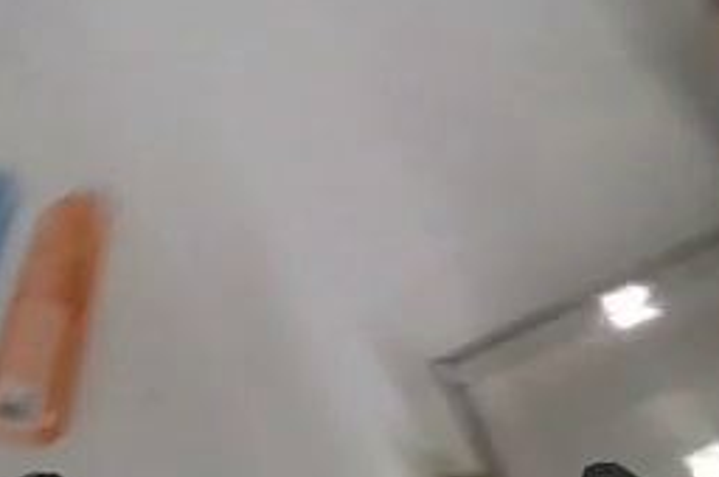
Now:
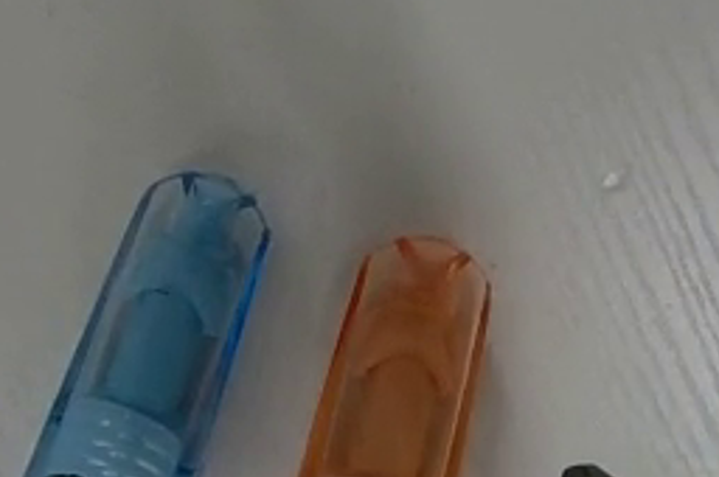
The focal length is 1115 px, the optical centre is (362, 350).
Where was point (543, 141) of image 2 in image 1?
[130, 162]
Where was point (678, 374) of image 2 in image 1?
[191, 260]
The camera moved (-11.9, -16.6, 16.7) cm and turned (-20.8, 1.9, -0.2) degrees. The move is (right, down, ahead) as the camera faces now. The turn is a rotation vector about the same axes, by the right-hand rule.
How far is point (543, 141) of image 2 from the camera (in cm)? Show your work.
In image 1: (130, 162)
Lens distortion: small
With the camera's turn undone = (130, 162) rotated by (20.8, -1.9, 0.2) degrees = (56, -308)
Parallax in x = 56 − 543 = -487 px
Pixels from centre = 56 − 362 = -306 px
Depth = (focal length × move right − pixels from centre × move ahead) ÷ parallax = (1115 × (-11.9) − (-306) × 16.7) ÷ (-487) = (-13268.5 − (-5110.2)) ÷ (-487) = -8158.3 ÷ (-487) = 16.8 cm
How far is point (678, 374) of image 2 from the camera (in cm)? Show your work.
In image 1: (191, 260)
Lens distortion: small
With the camera's turn undone = (191, 260) rotated by (20.8, -1.9, 0.2) degrees = (134, -183)
Parallax in y = -183 − 374 = -557 px
Pixels from centre = -183 − 350 = -533 px
Depth = (focal length × move down − pixels from centre × move ahead) ÷ parallax = (1115 × (-16.6) − (-533) × 16.7) ÷ (-557) = (-18509 − (-8901.1)) ÷ (-557) = -9607.9 ÷ (-557) = 17.2 cm
